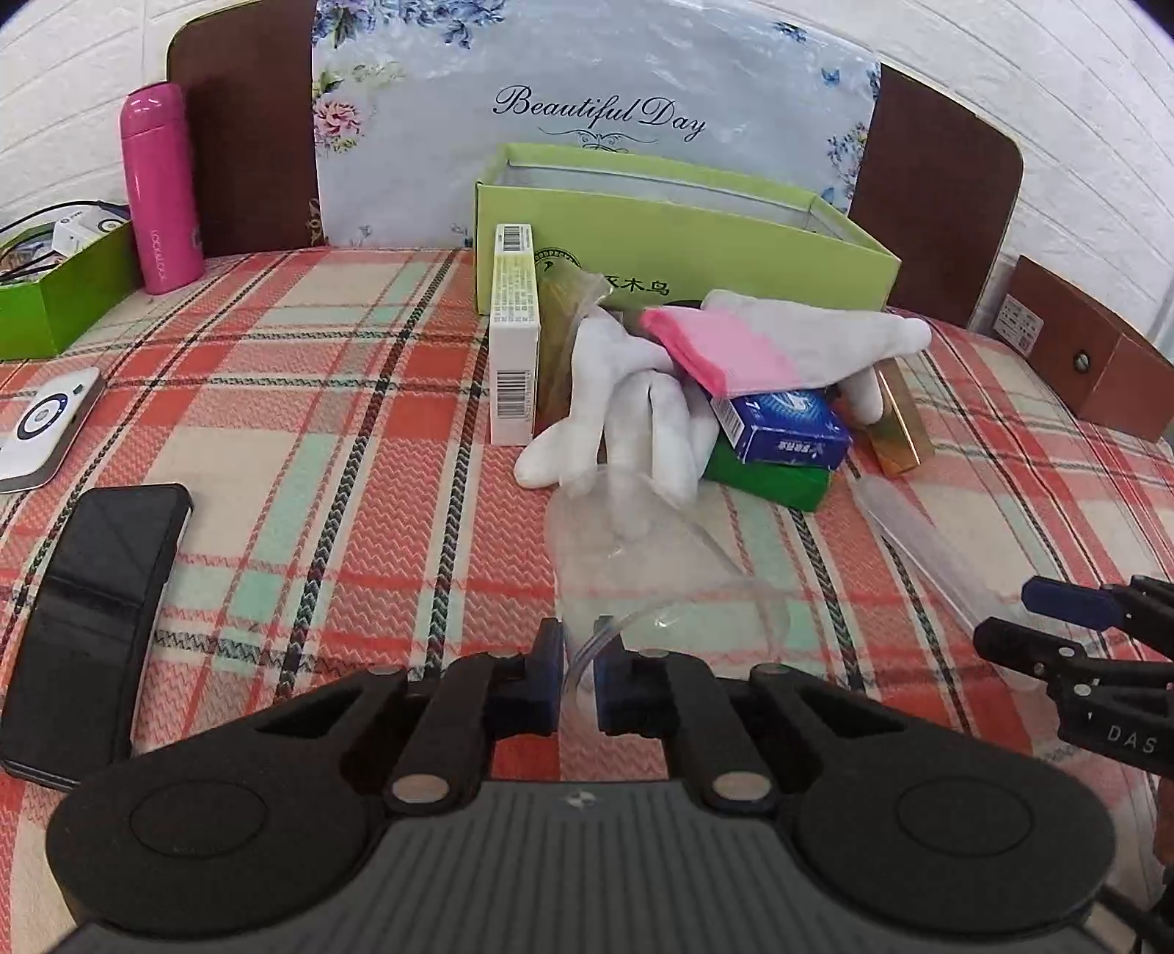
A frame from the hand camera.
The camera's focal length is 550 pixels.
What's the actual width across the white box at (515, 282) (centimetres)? Best guess: 2.0 cm.
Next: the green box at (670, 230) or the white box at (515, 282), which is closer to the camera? It's the white box.
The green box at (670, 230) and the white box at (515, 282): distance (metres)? ~0.119 m
